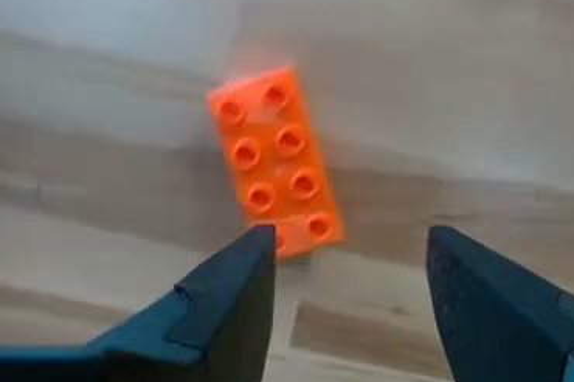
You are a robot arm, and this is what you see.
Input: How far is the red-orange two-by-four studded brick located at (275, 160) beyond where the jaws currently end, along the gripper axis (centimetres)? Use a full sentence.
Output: In the gripper's forward direction, the gap from the tips to the red-orange two-by-four studded brick located at (275, 160) measures 6.6cm.
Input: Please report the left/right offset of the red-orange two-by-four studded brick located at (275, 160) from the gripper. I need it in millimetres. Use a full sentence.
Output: The TCP must translate sideways to align with the red-orange two-by-four studded brick located at (275, 160), by 24mm to the left.
